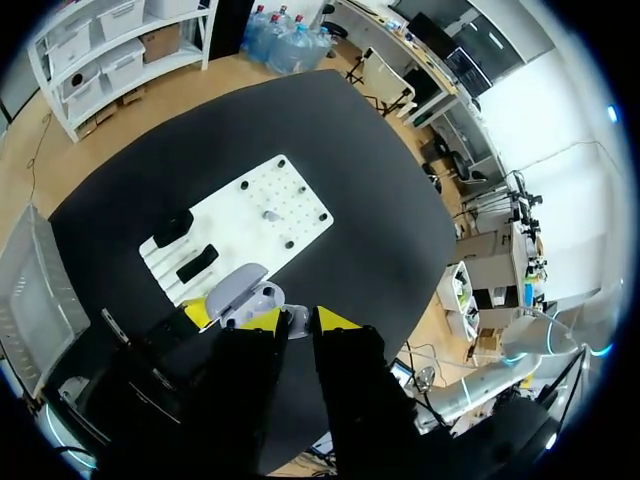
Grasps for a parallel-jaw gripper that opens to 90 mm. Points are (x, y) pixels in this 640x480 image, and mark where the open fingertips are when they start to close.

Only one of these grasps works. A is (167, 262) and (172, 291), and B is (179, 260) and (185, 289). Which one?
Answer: B

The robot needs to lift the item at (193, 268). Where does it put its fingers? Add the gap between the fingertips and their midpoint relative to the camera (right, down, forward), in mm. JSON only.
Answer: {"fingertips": [[190, 253], [207, 277]], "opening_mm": 43, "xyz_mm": [-153, 45, 269]}

